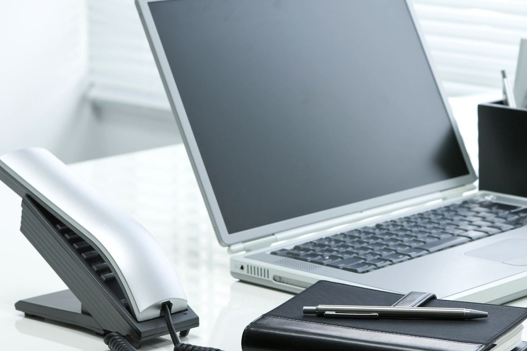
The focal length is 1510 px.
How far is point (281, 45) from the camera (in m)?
1.274
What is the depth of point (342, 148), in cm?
127.7
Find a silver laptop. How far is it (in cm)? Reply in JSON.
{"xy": [351, 147], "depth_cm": 128.3}
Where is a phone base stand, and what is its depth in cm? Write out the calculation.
Position in the image: (81, 317)
Edge pixels: (14, 305), (196, 325)
Apparent size = √((196 - 14)² + (325 - 305)²) = 183 px
Actual size ≈ 13.0 cm
Depth = focal length × actual size / apparent size = 1510 × 13.0 / 183 = 107.3 cm
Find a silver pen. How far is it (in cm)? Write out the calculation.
Position in the image: (393, 311)
Edge pixels: (302, 309), (486, 315)
Apparent size = √((486 - 302)² + (315 - 309)²) = 184 px
Actual size ≈ 12.4 cm
Depth = focal length × actual size / apparent size = 1510 × 12.4 / 184 = 101.8 cm
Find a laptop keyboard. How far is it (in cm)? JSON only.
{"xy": [415, 235], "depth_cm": 120.7}
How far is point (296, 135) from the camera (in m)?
1.253
